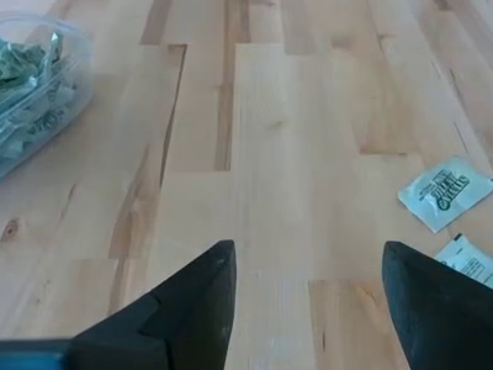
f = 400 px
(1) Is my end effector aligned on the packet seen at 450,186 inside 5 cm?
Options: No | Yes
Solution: No
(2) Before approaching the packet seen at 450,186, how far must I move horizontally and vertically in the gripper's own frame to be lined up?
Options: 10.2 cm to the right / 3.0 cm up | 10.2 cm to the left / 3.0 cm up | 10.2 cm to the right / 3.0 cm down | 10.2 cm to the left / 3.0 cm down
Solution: 10.2 cm to the right / 3.0 cm down
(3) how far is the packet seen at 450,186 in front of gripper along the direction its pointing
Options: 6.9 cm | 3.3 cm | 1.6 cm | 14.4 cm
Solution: 14.4 cm
